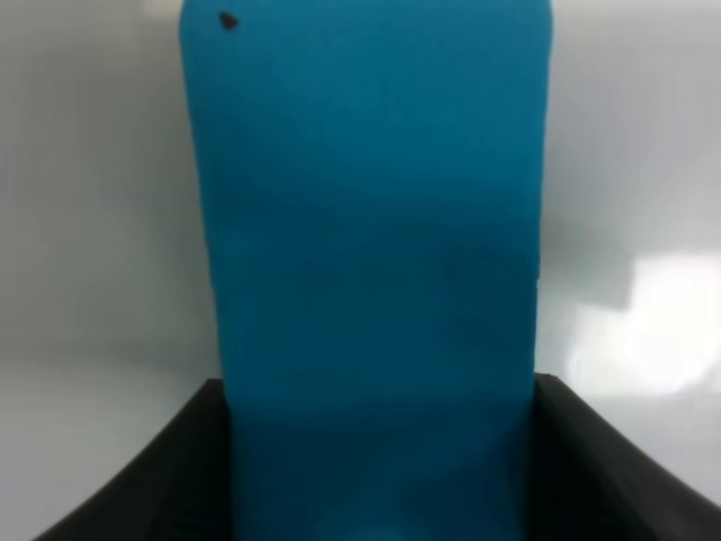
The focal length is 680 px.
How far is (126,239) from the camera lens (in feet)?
0.48

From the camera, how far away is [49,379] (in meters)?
0.15

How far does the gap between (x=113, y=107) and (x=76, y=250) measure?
0.03m

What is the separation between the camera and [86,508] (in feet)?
0.31

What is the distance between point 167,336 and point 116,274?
0.056 ft

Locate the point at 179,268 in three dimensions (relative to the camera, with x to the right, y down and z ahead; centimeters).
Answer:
(-3.8, -0.1, 14.5)

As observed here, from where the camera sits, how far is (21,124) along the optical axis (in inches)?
5.65

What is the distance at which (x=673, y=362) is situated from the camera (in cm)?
14.6

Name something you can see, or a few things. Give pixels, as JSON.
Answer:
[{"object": "eraser", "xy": [372, 225]}]

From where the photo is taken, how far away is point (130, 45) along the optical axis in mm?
137

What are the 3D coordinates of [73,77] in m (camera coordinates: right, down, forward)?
(-0.058, -0.040, 0.139)

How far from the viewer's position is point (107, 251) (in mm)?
147

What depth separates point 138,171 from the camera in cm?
14.2
